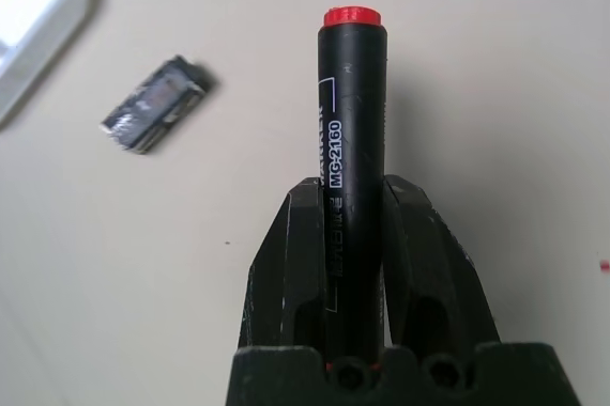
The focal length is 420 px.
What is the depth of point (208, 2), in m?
0.185
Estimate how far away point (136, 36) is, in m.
0.184
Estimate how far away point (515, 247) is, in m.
0.178
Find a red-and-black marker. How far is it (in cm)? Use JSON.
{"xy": [351, 38], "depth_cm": 10.6}
